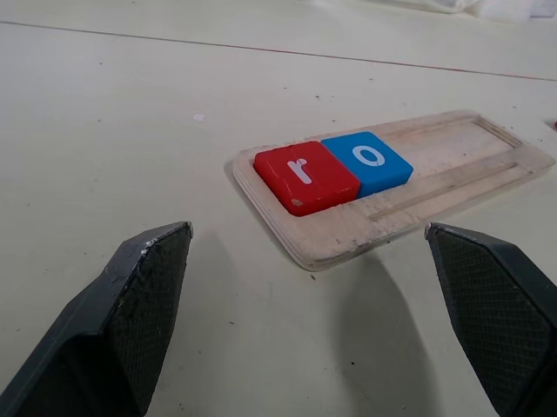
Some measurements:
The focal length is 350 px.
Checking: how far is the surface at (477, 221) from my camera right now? 14.6 centimeters
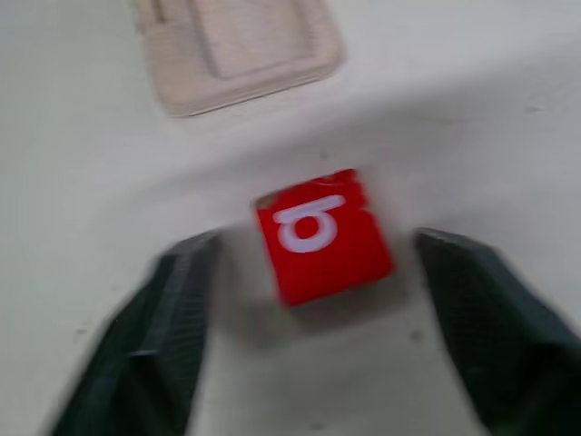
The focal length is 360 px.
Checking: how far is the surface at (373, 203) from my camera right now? 10.6 centimeters
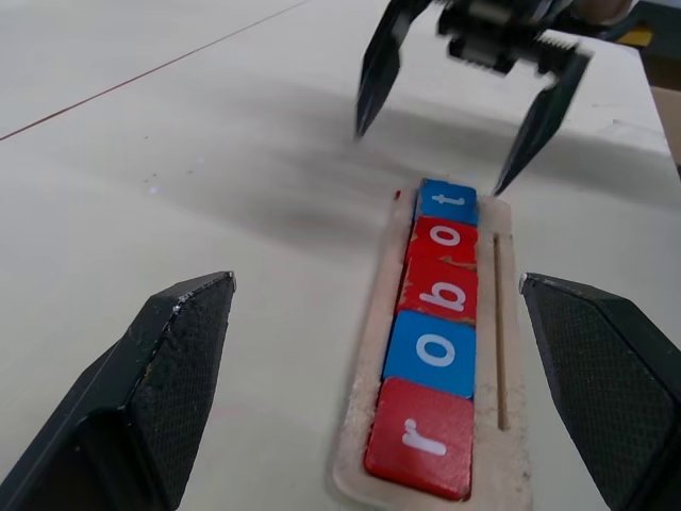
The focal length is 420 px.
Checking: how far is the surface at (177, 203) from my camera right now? 21.1 centimeters
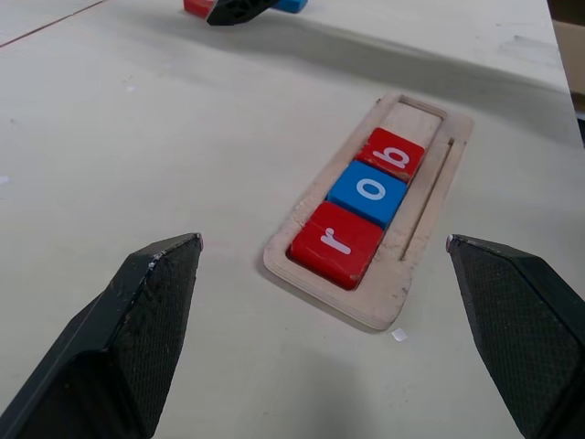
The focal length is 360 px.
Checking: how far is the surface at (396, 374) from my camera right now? 13.1 centimeters
